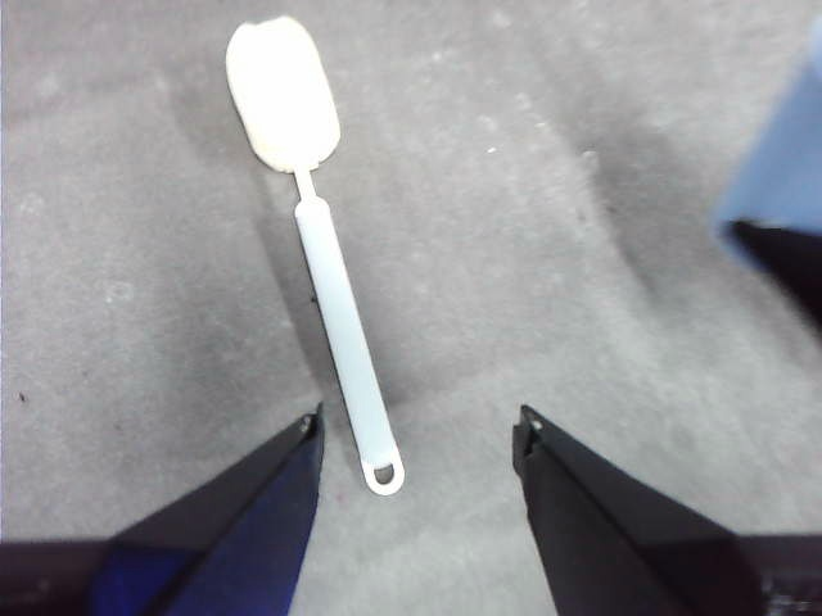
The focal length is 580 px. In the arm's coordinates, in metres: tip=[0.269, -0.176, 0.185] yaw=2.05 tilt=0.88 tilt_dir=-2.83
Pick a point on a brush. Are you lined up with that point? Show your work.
Brush: pixel (337, 309)
Going straight down, the gripper lands at: (350, 534)
Gap right in the image: about -0.015 m
Gap up in the image: about 0.108 m
Image right, in the arm's axes = (cos(yaw), sin(yaw)) = (cos(2.05), sin(2.05)) = (-0.461, 0.887)
Image up, in the arm's axes = (-sin(yaw), cos(yaw)) = (-0.887, -0.461)
Move = gap right * image right + gap up * image up = -0.015 * (-0.461, 0.887) + 0.108 * (-0.887, -0.461) = (-0.089, -0.063) m
New position = tip + move = (0.269, -0.176) + (-0.089, -0.063) = (0.180, -0.239) m
Length of the move = sqrt((-0.089)^2 + (-0.063)^2) = 0.109 m
Lined up (within 0.02 m)? 0.109 >= 0.02, so no
